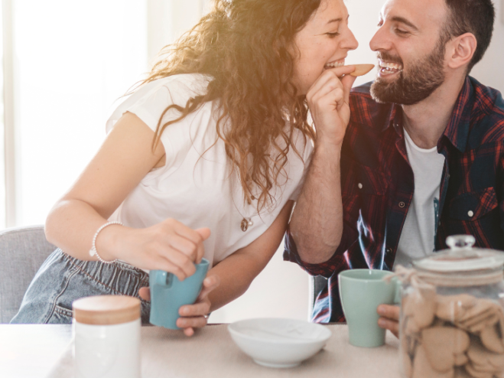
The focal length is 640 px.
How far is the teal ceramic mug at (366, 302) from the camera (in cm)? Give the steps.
Edges: (368, 269), (368, 347)
Real size ≈ 11.2 cm
Apparent size = 347 - 269 = 78 px
Distance from the camera = focal length × real size / apparent size = 640 × 11.2 / 78 = 91.9 cm
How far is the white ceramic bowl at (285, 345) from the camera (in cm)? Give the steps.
Edges: (230, 336), (331, 336)
Real size ≈ 13.3 cm
Apparent size = 331 - 230 = 101 px
Distance from the camera = focal length × real size / apparent size = 640 × 13.3 / 101 = 84.3 cm
